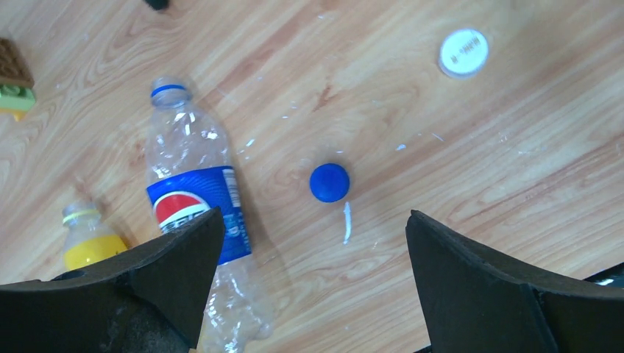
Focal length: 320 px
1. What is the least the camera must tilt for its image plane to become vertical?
71°
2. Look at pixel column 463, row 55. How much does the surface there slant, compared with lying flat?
1°
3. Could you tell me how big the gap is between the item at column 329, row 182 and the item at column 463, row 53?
96 mm
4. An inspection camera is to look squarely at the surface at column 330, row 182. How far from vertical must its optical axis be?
10°
